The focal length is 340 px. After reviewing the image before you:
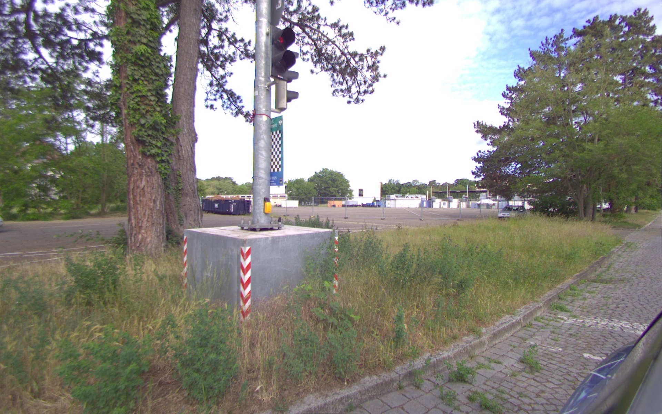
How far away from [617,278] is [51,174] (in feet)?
94.1

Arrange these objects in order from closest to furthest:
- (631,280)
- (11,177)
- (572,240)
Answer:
1. (631,280)
2. (572,240)
3. (11,177)

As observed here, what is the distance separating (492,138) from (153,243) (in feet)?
128

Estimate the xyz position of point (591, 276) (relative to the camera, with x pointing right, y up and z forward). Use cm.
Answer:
(605, -161, 781)

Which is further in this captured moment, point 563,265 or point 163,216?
point 563,265

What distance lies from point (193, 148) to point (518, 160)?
3426cm

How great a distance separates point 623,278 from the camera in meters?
7.62

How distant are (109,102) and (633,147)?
2790 centimetres

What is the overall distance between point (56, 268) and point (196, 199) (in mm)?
2735

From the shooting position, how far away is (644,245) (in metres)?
13.9

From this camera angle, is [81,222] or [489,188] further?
[489,188]

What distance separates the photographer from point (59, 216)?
22099mm

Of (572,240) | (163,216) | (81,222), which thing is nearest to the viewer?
(163,216)

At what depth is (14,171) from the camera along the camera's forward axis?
74.3 ft

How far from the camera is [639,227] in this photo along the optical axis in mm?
23688

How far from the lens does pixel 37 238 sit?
40.2ft

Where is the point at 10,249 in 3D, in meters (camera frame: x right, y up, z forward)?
(-8.89, -1.27, 9.62)

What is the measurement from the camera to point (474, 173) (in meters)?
38.5

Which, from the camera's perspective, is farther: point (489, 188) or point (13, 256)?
point (489, 188)

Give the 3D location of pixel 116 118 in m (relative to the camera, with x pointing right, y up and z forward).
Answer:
(-3.82, 1.48, 6.22)

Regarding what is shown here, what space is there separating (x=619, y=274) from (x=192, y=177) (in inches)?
398

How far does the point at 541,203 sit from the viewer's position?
29356mm

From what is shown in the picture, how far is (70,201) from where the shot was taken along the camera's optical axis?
21.4m
